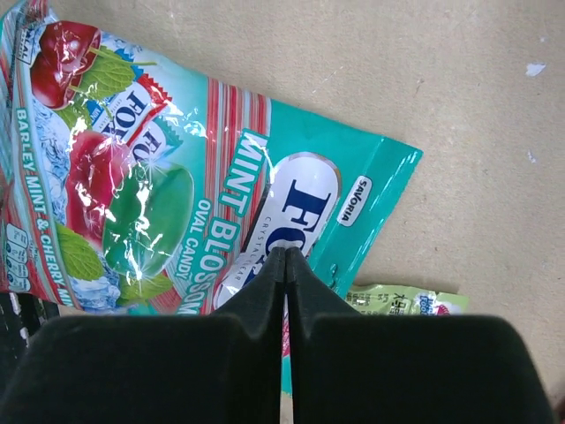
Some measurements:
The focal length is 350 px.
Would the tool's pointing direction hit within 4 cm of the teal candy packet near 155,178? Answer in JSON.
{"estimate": false}
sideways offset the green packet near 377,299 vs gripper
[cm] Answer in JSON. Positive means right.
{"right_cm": 4.5}
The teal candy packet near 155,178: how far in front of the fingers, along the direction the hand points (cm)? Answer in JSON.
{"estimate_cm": 1.0}
